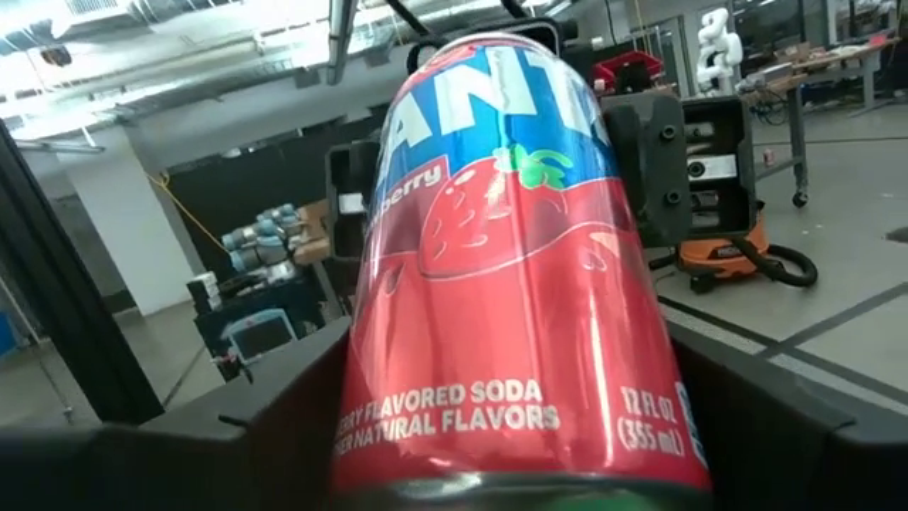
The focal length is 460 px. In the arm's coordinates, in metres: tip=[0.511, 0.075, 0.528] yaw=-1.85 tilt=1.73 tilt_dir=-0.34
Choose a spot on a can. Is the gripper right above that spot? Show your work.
Can: at (515, 396)
Spot straight below the gripper: (499, 335)
Offset right in the image ≈ 0.000 m
Offset up in the image ≈ -0.041 m
Image right, in the arm's axes = (cos(yaw), sin(yaw)) = (cos(-1.85), sin(-1.85)) = (-0.276, -0.961)
Image up, in the arm's axes = (-sin(yaw), cos(yaw)) = (0.961, -0.276)
Move = offset right × image right + offset up × image up = 0.000 × (-0.276, -0.961) + (-0.041) × (0.961, -0.276) = (-0.039, 0.011) m
Goal = tip + move = (0.511, 0.075) + (-0.039, 0.011) = (0.472, 0.086) m
Length of the move = √((-0.039)² + 0.011²) = 0.041 m
Lined up (within 0.02 m)? 0.041 ≥ 0.02, so no
